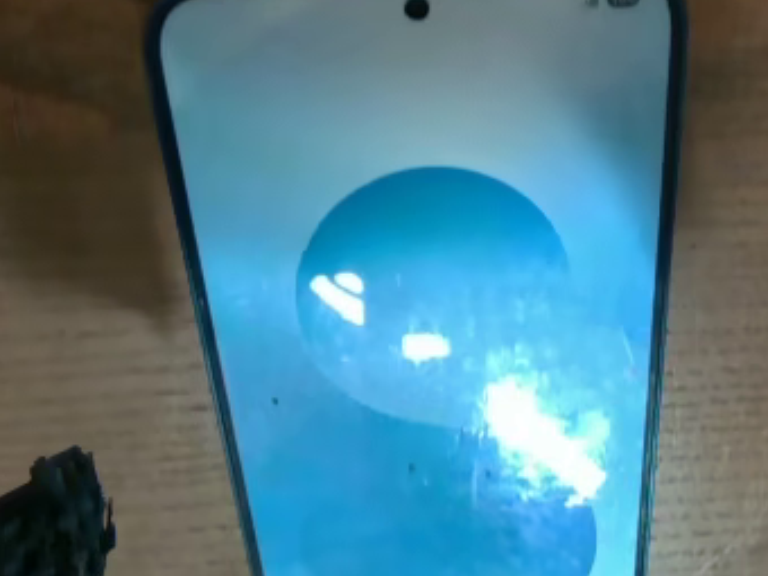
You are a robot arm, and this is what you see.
- Is 3 cm more than the distance from the fingertips to the phone at 421,116?
A) Yes
B) No
- B
